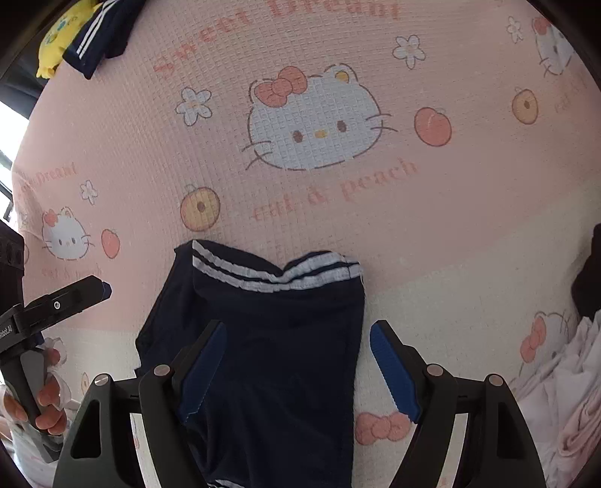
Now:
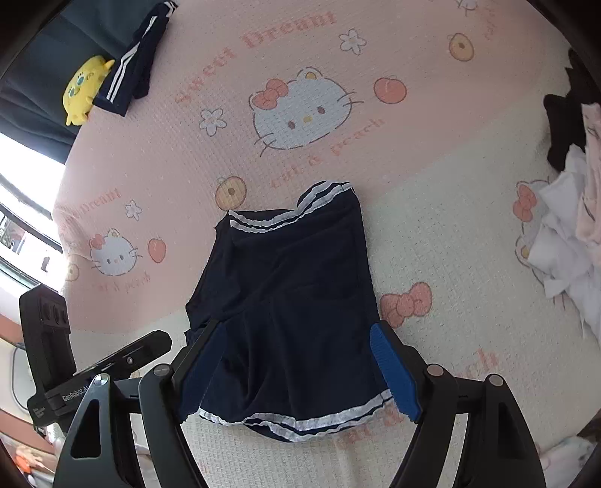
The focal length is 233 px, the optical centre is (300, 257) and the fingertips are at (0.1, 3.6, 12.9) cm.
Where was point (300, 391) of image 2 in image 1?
[263, 480]
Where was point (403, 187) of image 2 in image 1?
[421, 284]
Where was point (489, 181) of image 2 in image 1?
[514, 303]
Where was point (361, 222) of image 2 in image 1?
[361, 319]
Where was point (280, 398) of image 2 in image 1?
[240, 477]
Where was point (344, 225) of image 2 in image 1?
[338, 328]
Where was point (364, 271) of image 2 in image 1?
[348, 388]
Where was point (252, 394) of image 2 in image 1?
[211, 467]
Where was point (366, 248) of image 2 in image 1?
[357, 355]
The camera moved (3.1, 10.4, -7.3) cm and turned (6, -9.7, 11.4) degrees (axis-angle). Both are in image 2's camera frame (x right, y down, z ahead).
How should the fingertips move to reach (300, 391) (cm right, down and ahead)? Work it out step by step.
Same point in image 1: (263, 480)
Lens distortion: too large to triangulate
Estimated depth ≈ 18.8 cm
Right of the camera ≈ 0.0 cm
Down from the camera ≈ 12.3 cm
Offset = (right, down, depth) − fingertips = (0.0, 12.3, 18.8) − (0.1, 3.6, 12.9) = (-0.1, 8.7, 5.9) cm
Would the fingertips close on that exact spot? no
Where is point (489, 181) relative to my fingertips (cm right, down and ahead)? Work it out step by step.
Same point in image 1: (514, 303)
Lens distortion: too large to triangulate
Estimated depth ≈ 18.8 cm
Right of the camera ≈ 21.5 cm
Down from the camera ≈ -8.7 cm
Offset = (right, down, depth) − fingertips = (21.5, -8.7, 18.8) − (0.1, 3.6, 12.9) = (21.4, -12.3, 5.9) cm
Would the fingertips close on that exact spot? no
